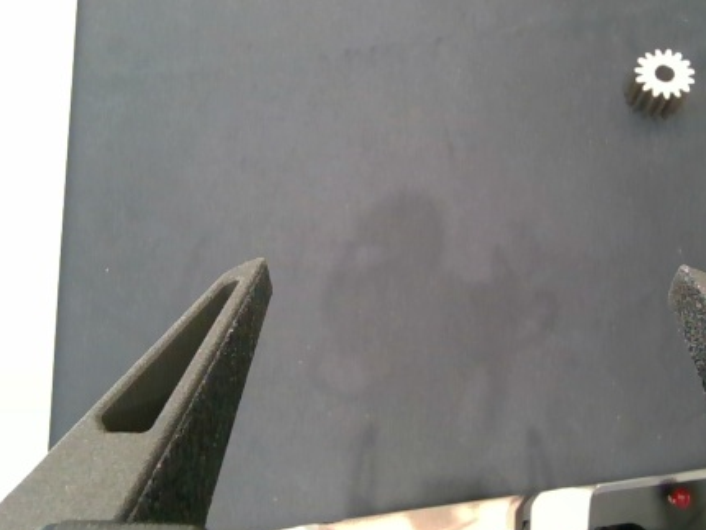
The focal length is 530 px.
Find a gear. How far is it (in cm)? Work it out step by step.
Location: (662, 79)
Opposite edges: (633, 71), (687, 93)
Apparent size = √((687 − 633)² + (93 − 71)²) = 58 px
Physical size ≈ 4.1 cm
Depth = focal length × physical size ÷ apparent size = 530 × 4.1 ÷ 58 = 37.5 cm
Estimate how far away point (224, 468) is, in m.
0.341
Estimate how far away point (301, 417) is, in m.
0.351
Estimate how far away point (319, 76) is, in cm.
42.5
